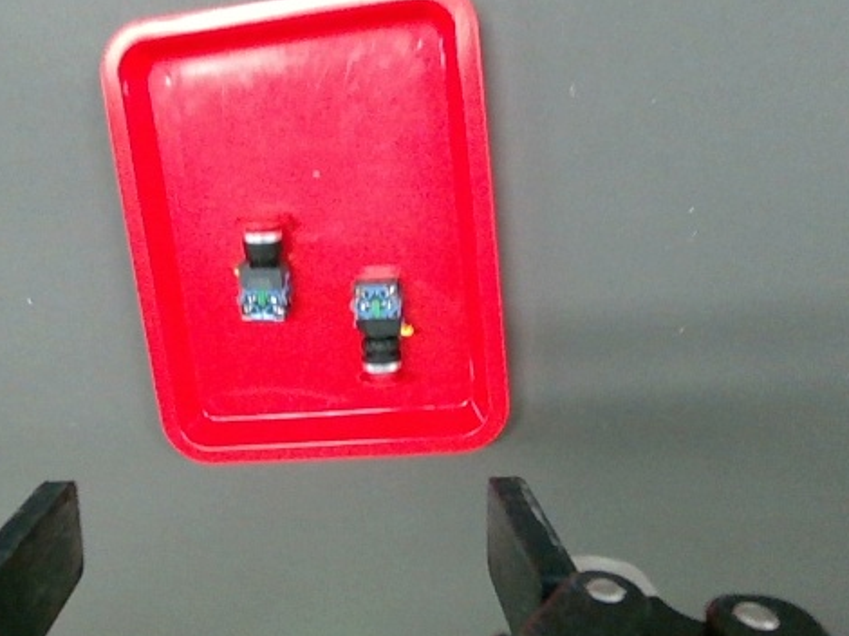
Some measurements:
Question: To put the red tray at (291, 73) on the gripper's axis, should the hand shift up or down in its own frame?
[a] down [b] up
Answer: [b]

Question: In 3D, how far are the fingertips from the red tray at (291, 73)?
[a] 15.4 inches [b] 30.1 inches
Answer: [a]

